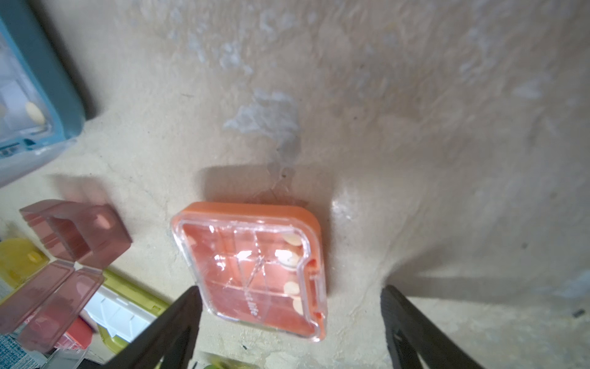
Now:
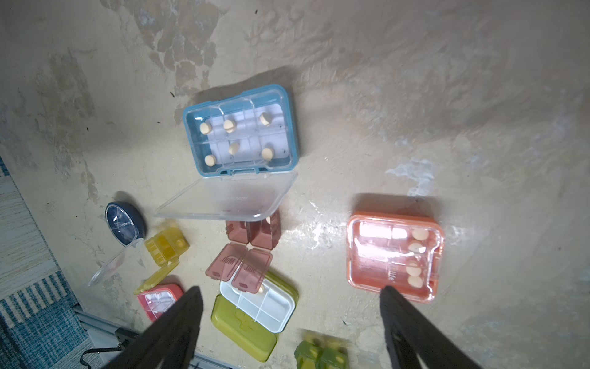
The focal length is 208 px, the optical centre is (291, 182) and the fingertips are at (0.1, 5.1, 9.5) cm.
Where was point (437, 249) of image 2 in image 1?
[311, 263]
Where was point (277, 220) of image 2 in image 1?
[115, 221]
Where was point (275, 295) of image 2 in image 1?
[145, 322]
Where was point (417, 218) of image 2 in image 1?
[278, 211]
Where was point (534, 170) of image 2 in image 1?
[481, 89]
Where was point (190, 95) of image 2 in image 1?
out of view
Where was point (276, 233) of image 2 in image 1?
[108, 244]
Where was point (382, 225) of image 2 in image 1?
[221, 227]
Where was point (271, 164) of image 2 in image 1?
[42, 132]
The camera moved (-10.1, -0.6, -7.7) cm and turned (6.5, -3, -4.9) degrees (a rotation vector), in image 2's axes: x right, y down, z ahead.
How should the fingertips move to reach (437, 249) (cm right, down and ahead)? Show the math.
Same point in image 1: (311, 263)
Lens distortion: small
With the camera's turn undone = (311, 263) rotated by (-6.5, 3, 4.9) degrees = (315, 294)
Disparity in x = 315 - 437 = -122 px
Pixels from centre = 315 - 291 = 24 px
Depth = (focal length * move right - pixels from centre * move ahead) / disparity = (208 * (-10.1) - 24 * (-7.7)) / (-122) = (-2100.8 - (-184.8)) / (-122) = -1916 / (-122) = 15.7 cm
Right of the camera: about 11.0 cm
Down from the camera: about 4.7 cm
Offset = (right, down, depth) - fingertips = (11.0, 4.7, 15.7) - (0.1, 5.1, 9.5) = (10.9, -0.4, 6.2) cm
Between the fingers? no
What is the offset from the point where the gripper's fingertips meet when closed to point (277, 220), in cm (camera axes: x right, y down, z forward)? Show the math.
Same point in image 1: (115, 221)
Lens distortion: small
With the camera's turn undone = (115, 221) rotated by (-6.5, 3, 4.9) degrees = (126, 229)
Disparity in x = 126 - 277 = -151 px
Pixels from centre = 126 - 291 = -165 px
Depth = (focal length * move right - pixels from centre * move ahead) / disparity = (208 * (-10.1) - (-165) * (-7.7)) / (-151) = (-2100.8 - 1270.5) / (-151) = -3371.3 / (-151) = 22.3 cm
Right of the camera: about -1.5 cm
Down from the camera: about 3.8 cm
Offset = (right, down, depth) - fingertips = (-1.5, 3.8, 22.3) - (0.1, 5.1, 9.5) = (-1.6, -1.3, 12.8) cm
Between the fingers? no
